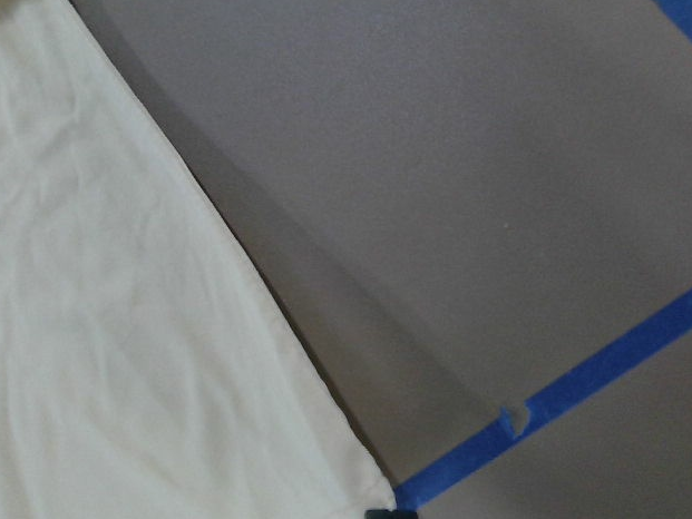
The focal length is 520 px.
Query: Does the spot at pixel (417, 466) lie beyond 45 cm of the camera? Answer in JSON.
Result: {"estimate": false}
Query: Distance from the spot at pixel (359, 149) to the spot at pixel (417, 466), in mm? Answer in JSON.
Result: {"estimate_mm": 118}
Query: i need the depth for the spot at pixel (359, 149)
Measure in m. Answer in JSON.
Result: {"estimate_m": 0.196}
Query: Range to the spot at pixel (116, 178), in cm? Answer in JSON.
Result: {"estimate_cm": 22.6}
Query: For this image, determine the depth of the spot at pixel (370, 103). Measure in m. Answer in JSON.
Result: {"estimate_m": 0.196}
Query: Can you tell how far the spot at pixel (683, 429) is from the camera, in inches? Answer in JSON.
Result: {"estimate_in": 6.3}
